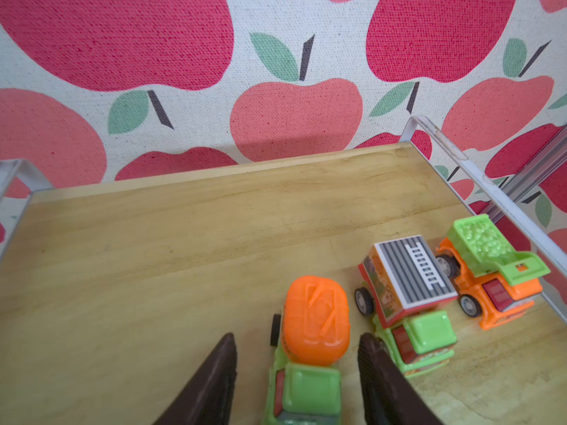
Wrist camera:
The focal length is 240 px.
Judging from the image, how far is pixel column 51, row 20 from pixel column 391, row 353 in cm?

34.4 centimetres

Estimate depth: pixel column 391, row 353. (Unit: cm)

10.2 centimetres

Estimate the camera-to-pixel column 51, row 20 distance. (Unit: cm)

21.5 centimetres

